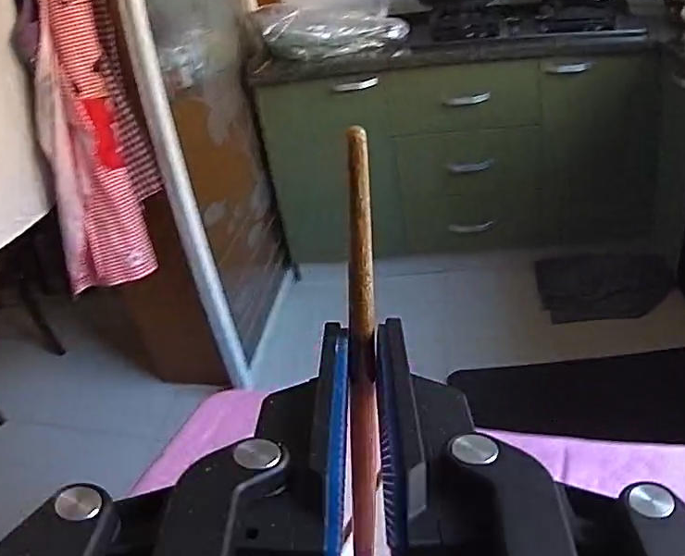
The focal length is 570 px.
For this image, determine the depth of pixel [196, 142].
137.9 centimeters
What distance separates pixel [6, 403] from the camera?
173.4 centimeters
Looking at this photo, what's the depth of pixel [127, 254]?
128.4 centimeters
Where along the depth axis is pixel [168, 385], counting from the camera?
174.6 centimeters
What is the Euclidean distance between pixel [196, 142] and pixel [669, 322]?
147.3 centimeters
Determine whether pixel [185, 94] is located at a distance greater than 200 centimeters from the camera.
no
